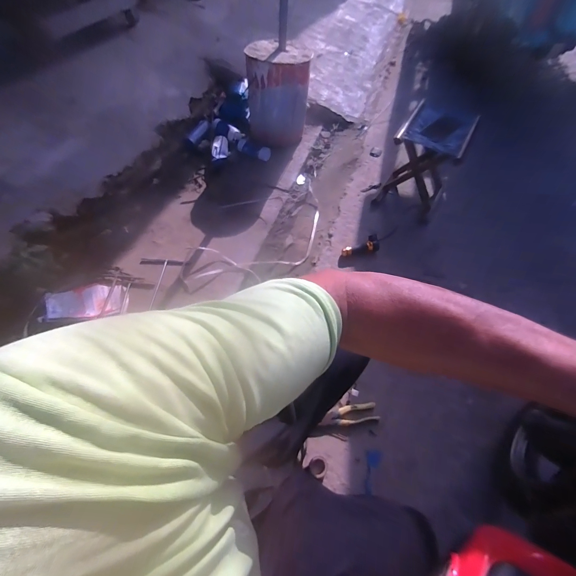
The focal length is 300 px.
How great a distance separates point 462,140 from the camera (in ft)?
3.52

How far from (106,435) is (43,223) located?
43.26 inches

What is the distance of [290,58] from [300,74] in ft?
0.21

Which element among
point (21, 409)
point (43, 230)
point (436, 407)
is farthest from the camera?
point (43, 230)

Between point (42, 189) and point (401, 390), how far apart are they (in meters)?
1.26

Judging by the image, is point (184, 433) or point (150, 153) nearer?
point (184, 433)

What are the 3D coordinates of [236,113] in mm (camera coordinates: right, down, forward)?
(-268, -903, 1533)

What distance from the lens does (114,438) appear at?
4.79 inches

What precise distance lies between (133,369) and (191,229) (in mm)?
1103

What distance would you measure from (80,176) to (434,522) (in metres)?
1.45

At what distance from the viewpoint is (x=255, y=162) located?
4.692 feet

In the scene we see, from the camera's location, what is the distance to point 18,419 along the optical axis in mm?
108

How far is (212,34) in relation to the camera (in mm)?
1684

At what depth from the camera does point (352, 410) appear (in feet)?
2.77

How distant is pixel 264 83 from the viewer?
1271 millimetres

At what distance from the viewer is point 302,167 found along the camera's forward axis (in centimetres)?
142.6

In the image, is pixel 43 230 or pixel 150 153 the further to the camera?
pixel 150 153

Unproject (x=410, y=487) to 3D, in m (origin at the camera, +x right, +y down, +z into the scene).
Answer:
(0.303, 0.494, 0.734)

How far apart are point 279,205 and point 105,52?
111.7 cm

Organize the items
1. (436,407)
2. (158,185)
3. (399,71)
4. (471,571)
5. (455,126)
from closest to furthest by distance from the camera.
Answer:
(471,571), (436,407), (455,126), (158,185), (399,71)

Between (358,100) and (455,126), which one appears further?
(358,100)

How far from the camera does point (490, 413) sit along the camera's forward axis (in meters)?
0.75

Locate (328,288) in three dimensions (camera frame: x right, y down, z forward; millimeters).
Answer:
(35, 0, 257)
